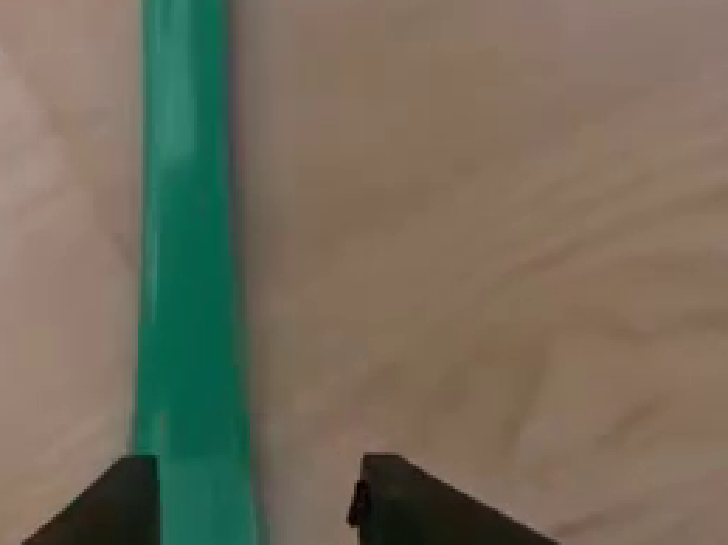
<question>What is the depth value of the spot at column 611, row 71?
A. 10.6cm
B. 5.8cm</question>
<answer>A</answer>
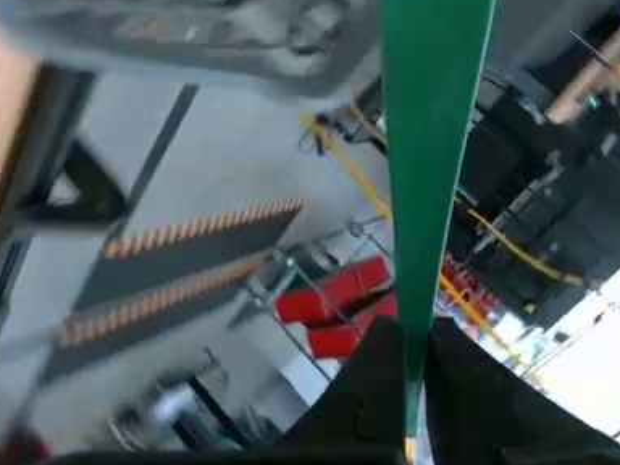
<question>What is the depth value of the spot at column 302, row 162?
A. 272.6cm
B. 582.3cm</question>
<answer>A</answer>
